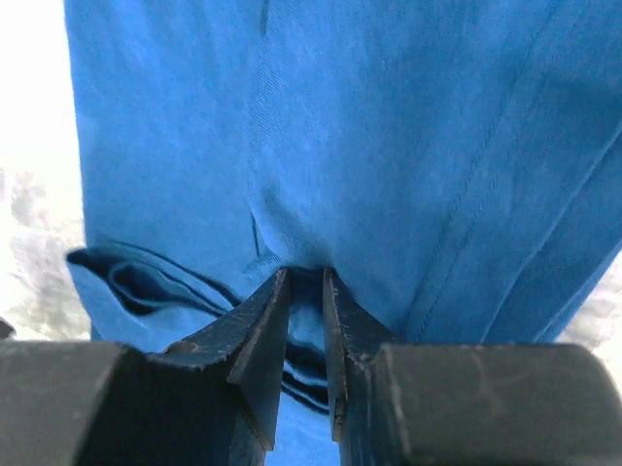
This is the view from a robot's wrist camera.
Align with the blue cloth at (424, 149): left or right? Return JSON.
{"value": "right"}
